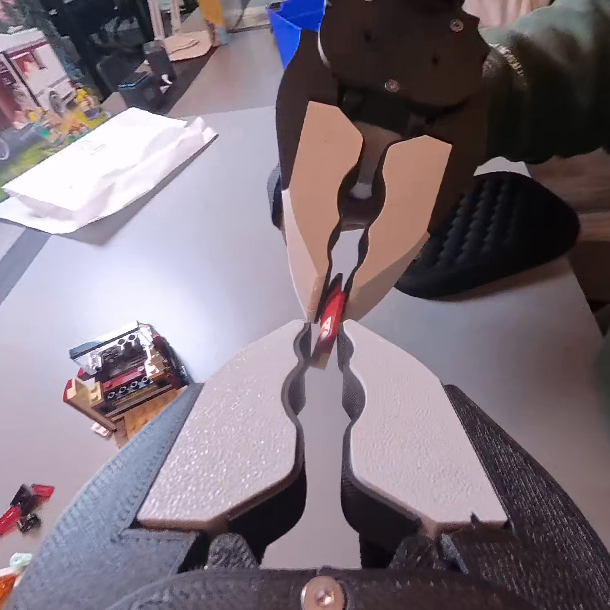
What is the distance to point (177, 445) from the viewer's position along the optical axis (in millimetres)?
76

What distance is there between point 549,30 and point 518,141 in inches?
2.77

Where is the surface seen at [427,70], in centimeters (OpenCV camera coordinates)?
(5.4, -9.8, 16.9)

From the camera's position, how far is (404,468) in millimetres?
68

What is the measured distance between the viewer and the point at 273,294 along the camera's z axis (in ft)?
1.16

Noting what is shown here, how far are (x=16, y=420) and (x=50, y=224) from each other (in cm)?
28.6

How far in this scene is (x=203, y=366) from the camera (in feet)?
1.01

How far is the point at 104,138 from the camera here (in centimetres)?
57.0

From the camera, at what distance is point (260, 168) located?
1.685 feet

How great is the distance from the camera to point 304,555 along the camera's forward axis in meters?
0.20

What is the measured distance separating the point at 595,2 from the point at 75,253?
52.9 centimetres

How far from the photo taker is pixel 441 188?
16.2 cm

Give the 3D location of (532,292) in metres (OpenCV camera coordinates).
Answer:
(0.191, -0.007, 0.298)

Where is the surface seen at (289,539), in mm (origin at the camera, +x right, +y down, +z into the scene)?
(-9, 144, 205)

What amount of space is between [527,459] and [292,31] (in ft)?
2.56

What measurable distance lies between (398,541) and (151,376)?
0.22 metres

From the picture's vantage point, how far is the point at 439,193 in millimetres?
161
